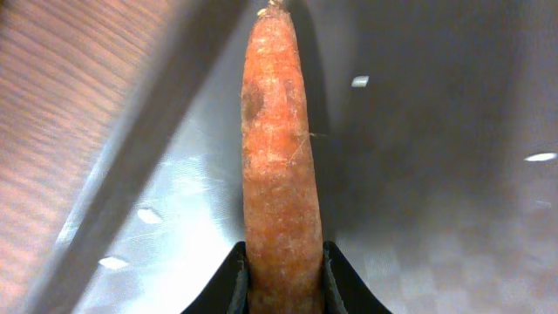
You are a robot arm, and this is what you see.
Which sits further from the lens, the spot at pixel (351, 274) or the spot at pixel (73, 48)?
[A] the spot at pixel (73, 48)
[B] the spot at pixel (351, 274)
[A]
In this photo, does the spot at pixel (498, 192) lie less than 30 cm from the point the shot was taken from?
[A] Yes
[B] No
[A]
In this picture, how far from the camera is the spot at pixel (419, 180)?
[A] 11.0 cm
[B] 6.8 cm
[A]
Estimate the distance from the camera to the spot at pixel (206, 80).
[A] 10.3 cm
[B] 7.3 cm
[A]
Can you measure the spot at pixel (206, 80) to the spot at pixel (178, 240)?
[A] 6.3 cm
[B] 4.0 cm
[A]
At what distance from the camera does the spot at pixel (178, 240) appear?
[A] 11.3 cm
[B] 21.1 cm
[A]
